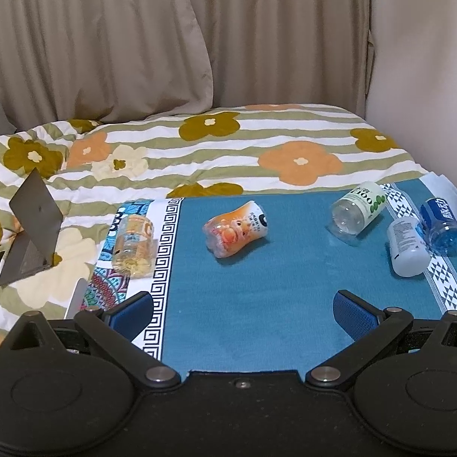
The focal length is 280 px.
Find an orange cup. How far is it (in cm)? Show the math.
Position in the image: (236, 229)
Edges: (206, 244), (266, 217)
Span in the image = √((266 − 206)² + (244 − 217)²) = 66 px
Real span ≈ 9.3 cm
Distance = focal length × real span ÷ span in the image = 280 × 9.3 ÷ 66 = 39.5 cm
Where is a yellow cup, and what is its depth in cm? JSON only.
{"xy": [134, 245], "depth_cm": 36.3}
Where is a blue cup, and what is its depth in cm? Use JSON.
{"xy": [441, 226], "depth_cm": 36.7}
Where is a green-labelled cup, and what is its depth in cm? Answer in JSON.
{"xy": [360, 213], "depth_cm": 39.7}
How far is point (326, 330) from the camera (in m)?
0.321
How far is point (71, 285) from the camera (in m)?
0.584
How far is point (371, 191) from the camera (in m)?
0.421
